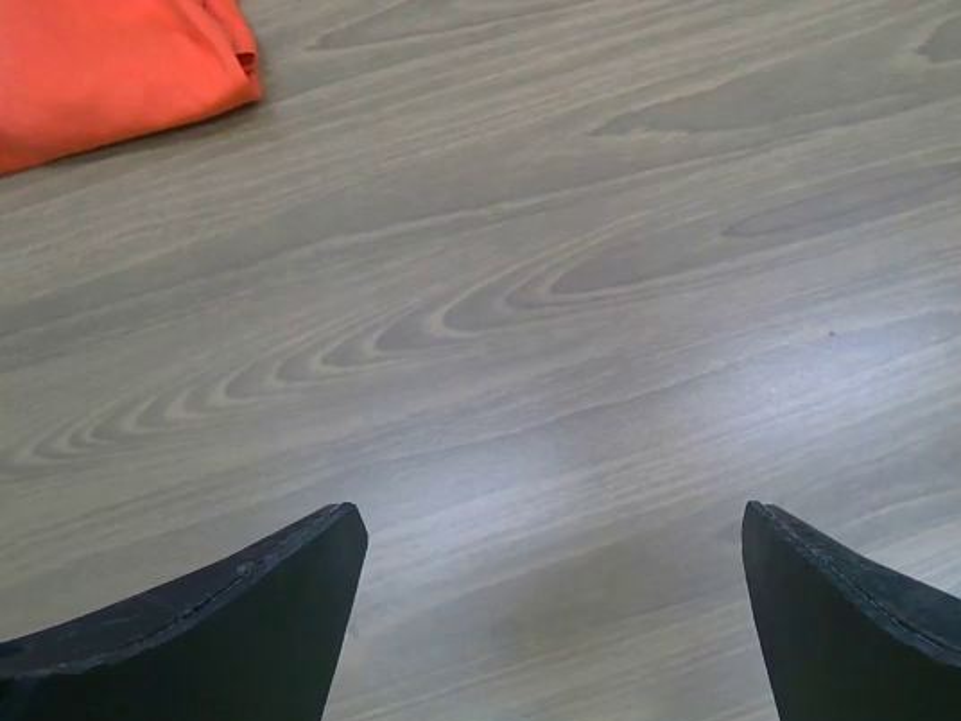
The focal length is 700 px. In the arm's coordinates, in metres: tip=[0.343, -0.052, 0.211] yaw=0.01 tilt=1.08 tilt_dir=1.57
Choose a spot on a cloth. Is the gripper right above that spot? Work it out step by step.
Cloth: at (97, 72)
Where the gripper would land: (557, 548)
Error right in the image ≈ -0.220 m
Error up in the image ≈ 0.225 m
Image right, in the arm's axes = (cos(yaw), sin(yaw)) = (cos(0.01), sin(0.01)) = (1.000, 0.010)
Image up, in the arm's axes = (-sin(yaw), cos(yaw)) = (-0.010, 1.000)
Move = error right * image right + error up * image up = -0.220 * (1.000, 0.010) + 0.225 * (-0.010, 1.000) = (-0.222, 0.223) m
Target = tip + move = (0.343, -0.052) + (-0.222, 0.223) = (0.121, 0.171) m
Distance to move = sqrt((-0.222)^2 + 0.223^2) = 0.315 m
Lined up (within 0.02 m)? 0.315 >= 0.02, so no
